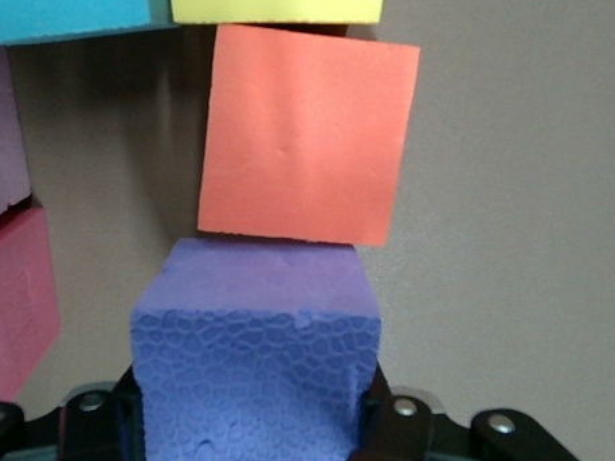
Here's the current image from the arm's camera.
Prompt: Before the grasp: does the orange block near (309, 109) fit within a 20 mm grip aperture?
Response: no

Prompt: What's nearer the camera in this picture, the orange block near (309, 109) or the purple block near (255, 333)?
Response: the purple block

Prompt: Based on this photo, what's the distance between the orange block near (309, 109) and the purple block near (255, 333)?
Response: 63 mm

